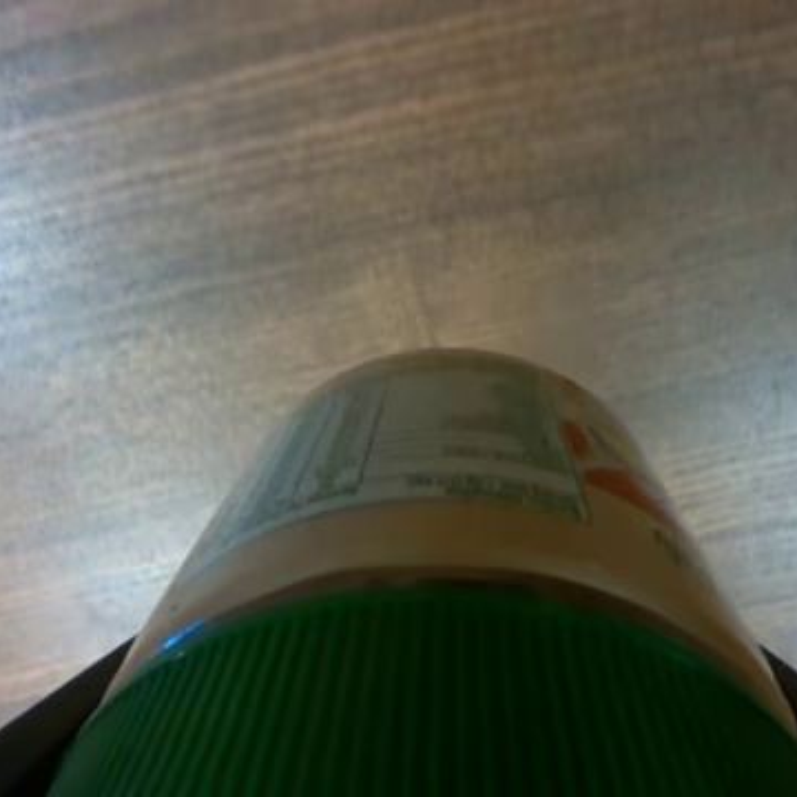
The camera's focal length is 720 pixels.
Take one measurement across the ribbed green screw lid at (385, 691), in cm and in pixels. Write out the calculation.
Physical size ≈ 5.3 cm
Edge pixels: (122, 691), (742, 691)
Size in pixels = 742 - 122 = 620 px
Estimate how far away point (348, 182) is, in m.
0.16
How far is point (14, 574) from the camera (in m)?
0.20
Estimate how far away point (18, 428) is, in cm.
17.9
